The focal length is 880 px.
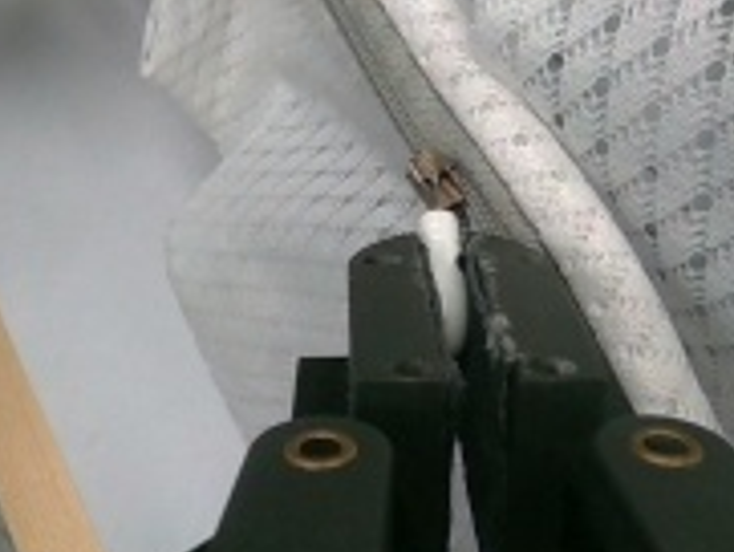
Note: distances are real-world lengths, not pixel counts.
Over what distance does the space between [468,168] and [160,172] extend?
14.9cm

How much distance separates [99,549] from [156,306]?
6.3 centimetres

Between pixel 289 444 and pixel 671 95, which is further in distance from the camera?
pixel 671 95

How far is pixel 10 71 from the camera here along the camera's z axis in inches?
11.67

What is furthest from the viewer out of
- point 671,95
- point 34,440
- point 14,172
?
point 14,172

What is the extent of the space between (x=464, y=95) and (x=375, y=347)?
0.05 m

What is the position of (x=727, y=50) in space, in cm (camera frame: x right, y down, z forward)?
(5.2, -3.2, 12.5)

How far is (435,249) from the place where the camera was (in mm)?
111

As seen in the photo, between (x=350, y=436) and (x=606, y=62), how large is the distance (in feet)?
0.28

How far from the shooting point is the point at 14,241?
265 mm

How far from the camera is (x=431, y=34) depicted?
129 mm

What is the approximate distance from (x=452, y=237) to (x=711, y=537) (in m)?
0.06

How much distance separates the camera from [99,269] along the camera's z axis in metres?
0.25

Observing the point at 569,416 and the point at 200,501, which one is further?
the point at 200,501

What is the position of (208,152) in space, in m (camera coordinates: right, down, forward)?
(-0.044, -0.035, 0.250)

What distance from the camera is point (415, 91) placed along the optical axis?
0.444 ft

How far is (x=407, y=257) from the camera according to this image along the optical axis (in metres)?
0.10

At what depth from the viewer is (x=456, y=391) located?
7.8 cm

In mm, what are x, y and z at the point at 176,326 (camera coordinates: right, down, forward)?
(-49, 13, 231)

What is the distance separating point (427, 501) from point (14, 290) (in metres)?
0.21

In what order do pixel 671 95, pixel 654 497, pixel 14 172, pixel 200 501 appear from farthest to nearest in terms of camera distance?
1. pixel 14 172
2. pixel 200 501
3. pixel 671 95
4. pixel 654 497

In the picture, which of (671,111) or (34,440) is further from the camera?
(34,440)

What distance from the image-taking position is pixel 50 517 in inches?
8.86
